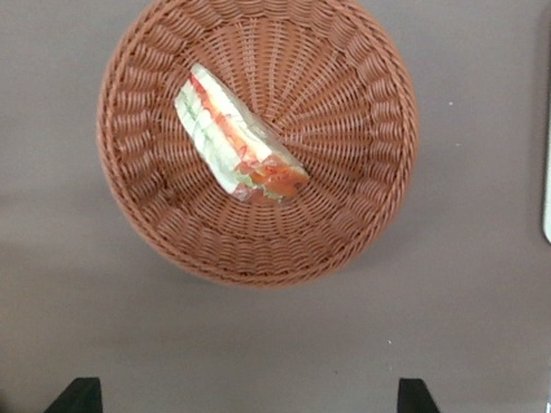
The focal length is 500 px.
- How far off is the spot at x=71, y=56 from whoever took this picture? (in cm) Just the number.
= 50.1
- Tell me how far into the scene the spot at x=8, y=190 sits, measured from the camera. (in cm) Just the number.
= 54.0
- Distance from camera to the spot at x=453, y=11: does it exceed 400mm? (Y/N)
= Y
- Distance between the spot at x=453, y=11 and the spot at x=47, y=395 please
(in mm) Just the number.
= 624
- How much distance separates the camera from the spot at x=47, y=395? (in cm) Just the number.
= 60.8
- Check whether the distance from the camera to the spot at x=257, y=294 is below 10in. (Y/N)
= N
